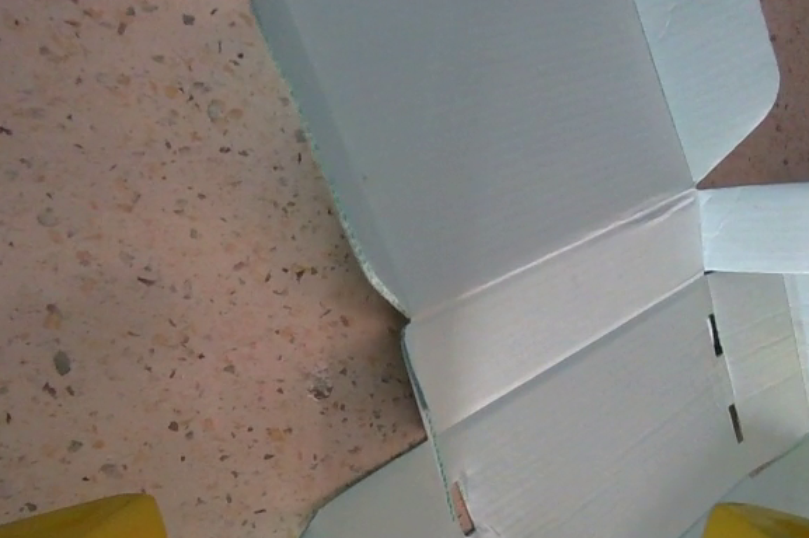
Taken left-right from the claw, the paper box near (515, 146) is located 1.1 in to the right.
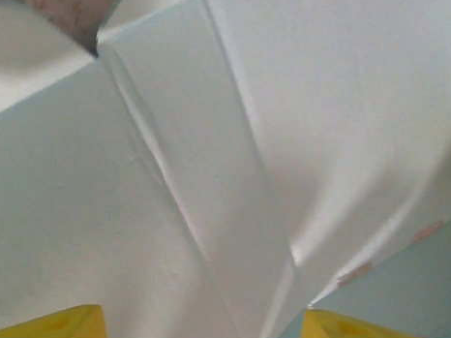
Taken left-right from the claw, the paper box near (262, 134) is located 0.9 in to the right.
